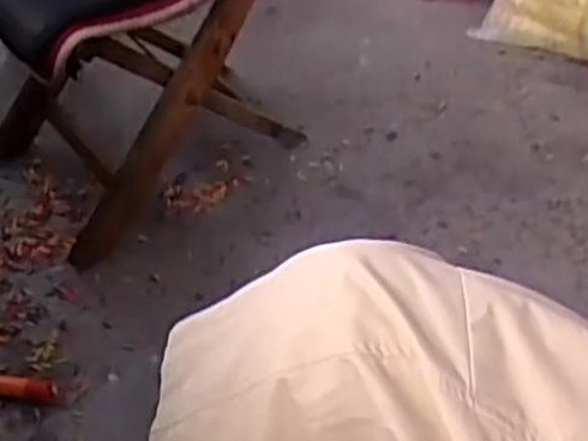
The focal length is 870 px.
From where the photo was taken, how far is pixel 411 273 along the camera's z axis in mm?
514

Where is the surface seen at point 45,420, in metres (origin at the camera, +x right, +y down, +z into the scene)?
(-0.295, 0.236, 1.054)

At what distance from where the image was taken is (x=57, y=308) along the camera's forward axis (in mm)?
1181

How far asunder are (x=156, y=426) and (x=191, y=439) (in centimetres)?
4.4

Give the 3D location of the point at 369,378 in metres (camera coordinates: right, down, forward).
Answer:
(0.042, 0.088, 0.490)

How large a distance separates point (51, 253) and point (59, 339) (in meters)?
0.148

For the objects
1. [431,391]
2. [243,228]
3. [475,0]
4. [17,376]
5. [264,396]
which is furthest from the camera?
[475,0]

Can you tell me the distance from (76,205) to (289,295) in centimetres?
80.2

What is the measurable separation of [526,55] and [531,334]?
3.593 feet

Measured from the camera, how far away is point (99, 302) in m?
1.174

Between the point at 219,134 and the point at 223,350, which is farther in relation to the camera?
the point at 219,134

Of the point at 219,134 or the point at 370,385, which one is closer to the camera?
the point at 370,385

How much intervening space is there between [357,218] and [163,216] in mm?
280

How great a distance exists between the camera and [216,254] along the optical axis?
123.3 centimetres

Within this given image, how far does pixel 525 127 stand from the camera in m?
1.392

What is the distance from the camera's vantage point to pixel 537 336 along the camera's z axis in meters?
0.492

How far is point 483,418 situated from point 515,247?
0.754 metres

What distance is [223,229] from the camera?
126.6 centimetres

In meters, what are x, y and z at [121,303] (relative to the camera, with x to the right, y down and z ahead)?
(-0.229, 0.111, 1.176)

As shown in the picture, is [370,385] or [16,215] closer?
[370,385]

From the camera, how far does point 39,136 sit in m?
1.389

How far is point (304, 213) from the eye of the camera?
1244 millimetres

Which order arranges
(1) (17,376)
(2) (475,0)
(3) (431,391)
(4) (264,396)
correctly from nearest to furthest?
1. (3) (431,391)
2. (4) (264,396)
3. (1) (17,376)
4. (2) (475,0)
